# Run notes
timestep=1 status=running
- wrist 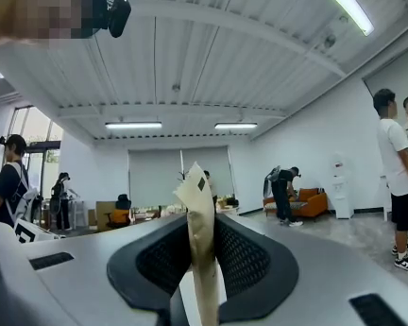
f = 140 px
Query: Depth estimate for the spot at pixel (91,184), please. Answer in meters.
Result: 3.69
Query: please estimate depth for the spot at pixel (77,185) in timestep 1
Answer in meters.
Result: 3.56
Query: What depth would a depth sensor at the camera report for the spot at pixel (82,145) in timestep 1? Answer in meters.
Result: 3.73
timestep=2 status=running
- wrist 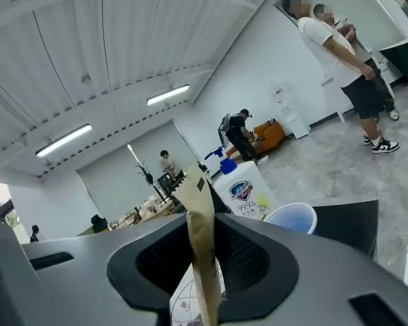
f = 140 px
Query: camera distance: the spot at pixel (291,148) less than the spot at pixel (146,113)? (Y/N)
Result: Y
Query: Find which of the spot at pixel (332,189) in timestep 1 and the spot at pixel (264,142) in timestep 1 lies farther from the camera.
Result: spot at pixel (264,142) in timestep 1
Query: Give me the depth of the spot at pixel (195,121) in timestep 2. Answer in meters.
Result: 5.30
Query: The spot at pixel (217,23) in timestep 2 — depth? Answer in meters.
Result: 2.00
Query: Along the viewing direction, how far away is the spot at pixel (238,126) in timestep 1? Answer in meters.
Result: 3.40
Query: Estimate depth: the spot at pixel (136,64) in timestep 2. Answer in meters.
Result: 1.99
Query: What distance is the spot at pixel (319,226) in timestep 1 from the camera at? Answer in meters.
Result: 2.22
